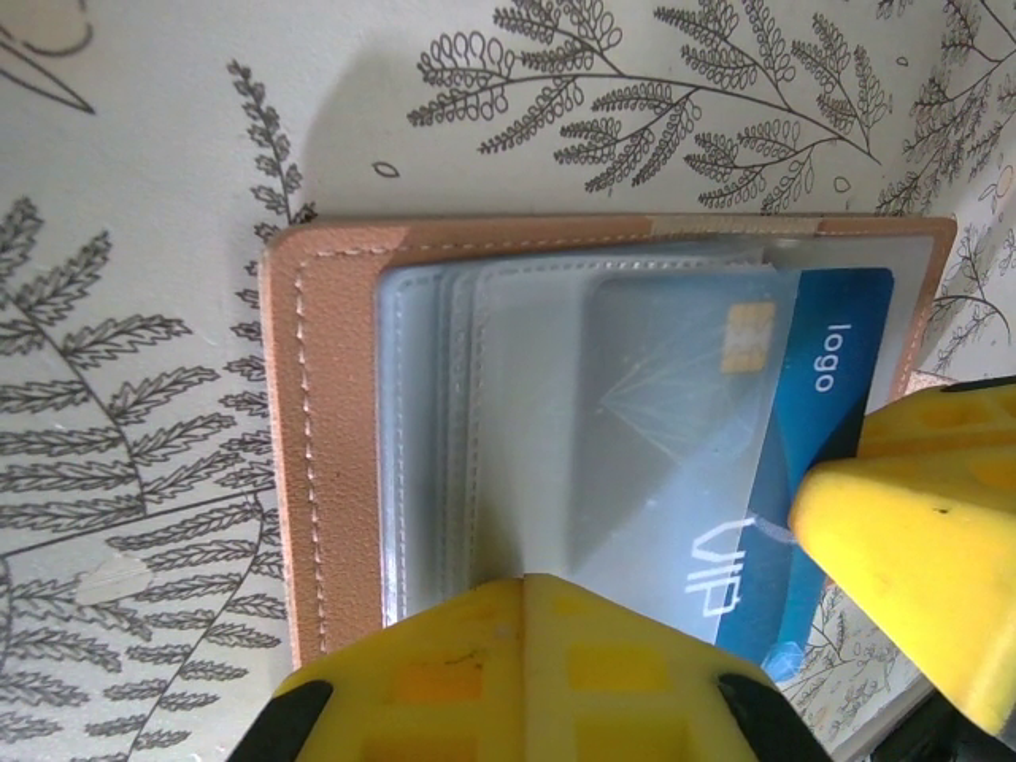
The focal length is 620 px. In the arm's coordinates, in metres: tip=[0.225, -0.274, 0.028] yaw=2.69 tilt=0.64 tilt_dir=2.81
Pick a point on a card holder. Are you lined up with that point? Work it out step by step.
Card holder: at (326, 477)
Where the gripper would land, going straight down: (476, 562)
Gap right in the picture ≈ -0.024 m
Gap up in the picture ≈ 0.027 m
Picture right, in the arm's axes = (cos(yaw), sin(yaw)) = (cos(2.69), sin(2.69)) = (-0.900, 0.436)
Picture up, in the arm's axes = (-sin(yaw), cos(yaw)) = (-0.436, -0.900)
Move = gap right * picture right + gap up * picture up = -0.024 * (-0.900, 0.436) + 0.027 * (-0.436, -0.900) = (0.010, -0.035) m
New position = tip + move = (0.225, -0.274) + (0.010, -0.035) = (0.235, -0.309) m
Distance to move = sqrt(0.010^2 + (-0.035)^2) = 0.036 m
Lined up (within 0.02 m)? 0.036 >= 0.02, so no
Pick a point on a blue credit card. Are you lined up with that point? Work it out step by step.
Blue credit card: at (826, 381)
Where the gripper would land, going straight down: (476, 562)
Gap right in the picture ≈ 0.055 m
Gap up in the picture ≈ 0.027 m
Picture right, in the arm's axes = (cos(yaw), sin(yaw)) = (cos(2.69), sin(2.69)) = (-0.900, 0.436)
Picture up, in the arm's axes = (-sin(yaw), cos(yaw)) = (-0.436, -0.900)
Move = gap right * picture right + gap up * picture up = 0.055 * (-0.900, 0.436) + 0.027 * (-0.436, -0.900) = (-0.061, 0.000) m
New position = tip + move = (0.225, -0.274) + (-0.061, 0.000) = (0.164, -0.274) m
Distance to move = sqrt((-0.061)^2 + 0.000^2) = 0.061 m
Lined up (within 0.02 m)? 0.061 >= 0.02, so no
